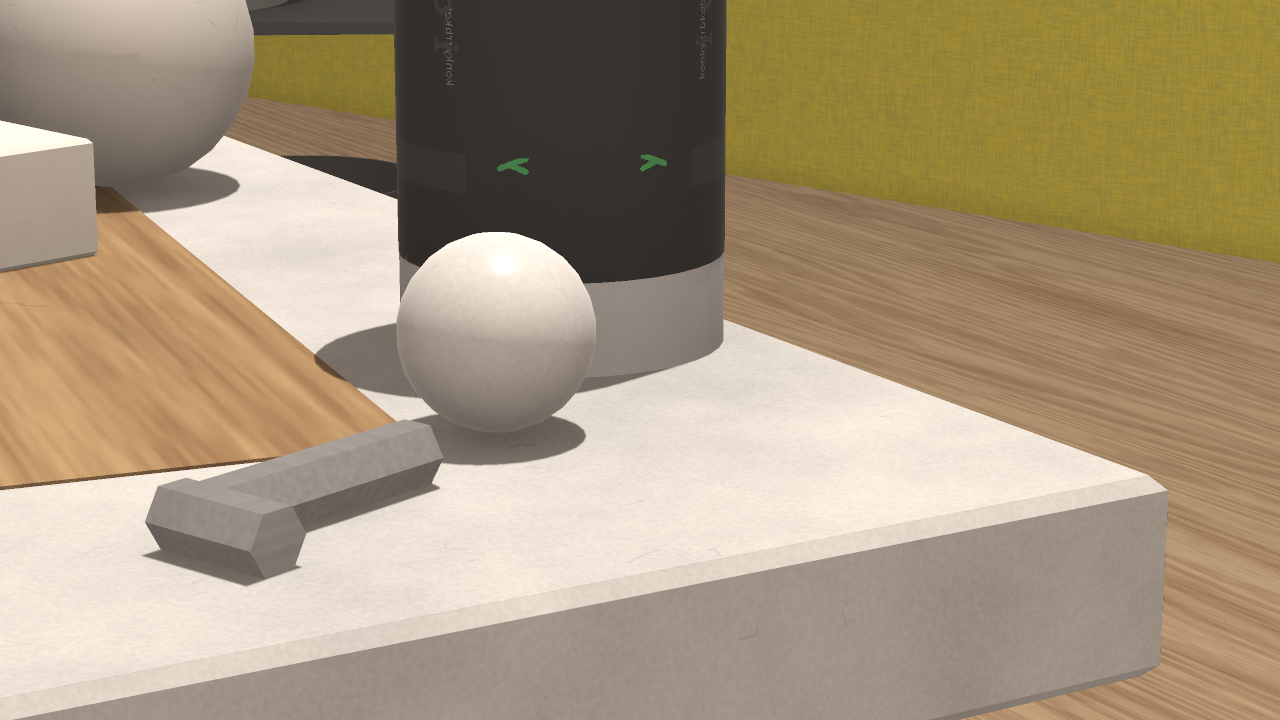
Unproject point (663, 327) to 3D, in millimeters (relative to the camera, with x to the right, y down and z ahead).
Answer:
(4, -5, 453)

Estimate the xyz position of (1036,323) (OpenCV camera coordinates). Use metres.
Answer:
(0.461, -0.042, 3.360)

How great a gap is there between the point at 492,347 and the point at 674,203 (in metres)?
0.059

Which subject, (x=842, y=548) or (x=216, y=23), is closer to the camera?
(x=842, y=548)

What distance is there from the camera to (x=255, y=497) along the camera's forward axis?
14.16 inches

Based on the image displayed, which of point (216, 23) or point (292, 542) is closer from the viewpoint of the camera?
point (292, 542)

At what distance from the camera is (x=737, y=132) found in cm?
423.9

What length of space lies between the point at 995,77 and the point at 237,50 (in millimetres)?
3393

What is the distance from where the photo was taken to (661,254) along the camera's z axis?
450 mm

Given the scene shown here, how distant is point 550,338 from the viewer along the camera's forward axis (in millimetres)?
404

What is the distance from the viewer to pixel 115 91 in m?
0.568

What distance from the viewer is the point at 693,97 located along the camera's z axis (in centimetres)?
44.9

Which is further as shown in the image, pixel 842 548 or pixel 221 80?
pixel 221 80

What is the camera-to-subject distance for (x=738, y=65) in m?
4.214

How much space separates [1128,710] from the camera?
7.105 feet

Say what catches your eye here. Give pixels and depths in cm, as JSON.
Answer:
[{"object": "ball", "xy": [496, 332], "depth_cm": 40.1}]

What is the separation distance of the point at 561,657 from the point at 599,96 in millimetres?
116

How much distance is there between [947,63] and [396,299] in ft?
11.534
